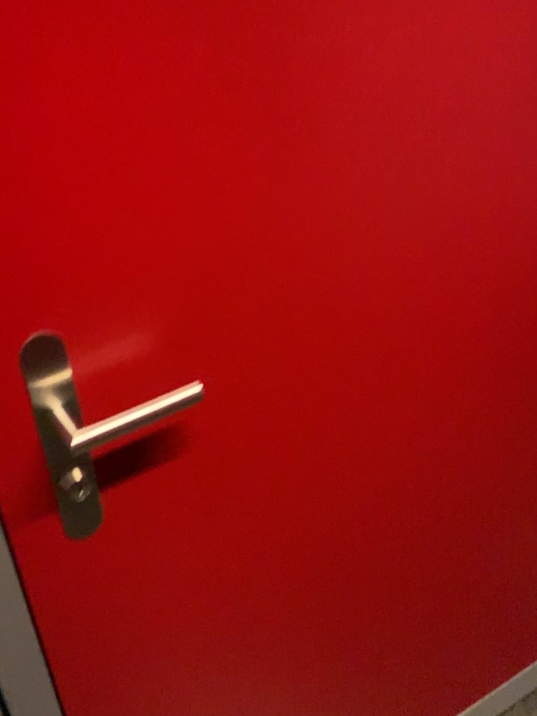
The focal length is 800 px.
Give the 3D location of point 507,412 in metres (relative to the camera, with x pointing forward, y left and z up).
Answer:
(1.14, -0.34, -0.08)

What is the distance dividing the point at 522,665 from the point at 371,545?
2.35 ft

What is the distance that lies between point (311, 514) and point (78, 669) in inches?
12.9

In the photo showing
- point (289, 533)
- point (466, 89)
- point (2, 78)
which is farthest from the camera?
point (289, 533)

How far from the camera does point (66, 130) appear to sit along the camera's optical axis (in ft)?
1.98

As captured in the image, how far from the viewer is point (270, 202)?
0.74 meters

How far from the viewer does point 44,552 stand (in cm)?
77

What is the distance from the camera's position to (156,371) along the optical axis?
753 millimetres

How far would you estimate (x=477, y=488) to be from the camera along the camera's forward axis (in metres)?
1.18

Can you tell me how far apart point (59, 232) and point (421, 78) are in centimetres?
38

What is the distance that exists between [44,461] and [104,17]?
0.38 meters

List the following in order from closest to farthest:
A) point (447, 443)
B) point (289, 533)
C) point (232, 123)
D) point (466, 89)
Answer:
point (232, 123), point (466, 89), point (289, 533), point (447, 443)

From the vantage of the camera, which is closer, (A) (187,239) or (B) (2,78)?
(B) (2,78)

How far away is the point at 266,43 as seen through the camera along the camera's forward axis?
0.67 m

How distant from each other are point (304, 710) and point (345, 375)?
1.91 ft

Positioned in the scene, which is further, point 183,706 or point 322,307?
point 183,706

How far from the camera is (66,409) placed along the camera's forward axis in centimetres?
71

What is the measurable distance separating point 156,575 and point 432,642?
2.10ft

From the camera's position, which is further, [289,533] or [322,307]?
[289,533]

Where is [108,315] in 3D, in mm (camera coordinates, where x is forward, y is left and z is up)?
(696, 141, 38)

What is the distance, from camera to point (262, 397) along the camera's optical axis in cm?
85

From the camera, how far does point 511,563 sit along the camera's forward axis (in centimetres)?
136

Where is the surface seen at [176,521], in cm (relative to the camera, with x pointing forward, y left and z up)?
(86, 10, -18)
